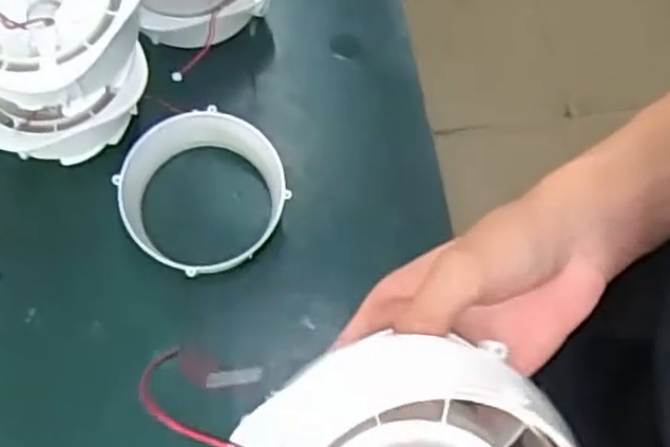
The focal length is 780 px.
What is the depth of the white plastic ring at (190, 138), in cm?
62.8
